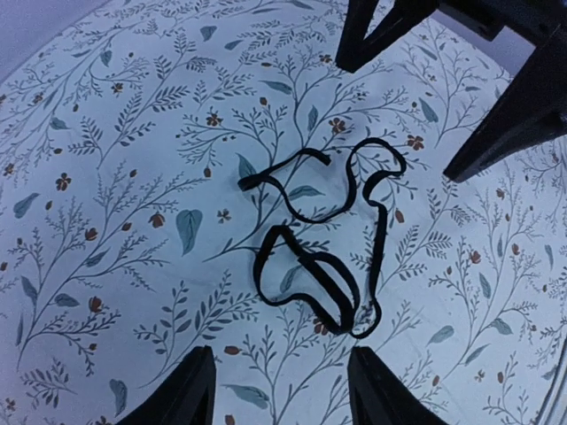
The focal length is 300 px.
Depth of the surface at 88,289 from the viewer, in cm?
Depth: 18.2 cm.

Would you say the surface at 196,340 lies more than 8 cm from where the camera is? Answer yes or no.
Yes.

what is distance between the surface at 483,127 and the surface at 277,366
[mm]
Just about 175 mm.

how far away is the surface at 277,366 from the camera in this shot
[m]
It's 0.177 m away.

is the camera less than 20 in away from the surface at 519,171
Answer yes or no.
Yes.

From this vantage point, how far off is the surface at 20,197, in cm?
Estimated at 20.1 cm.

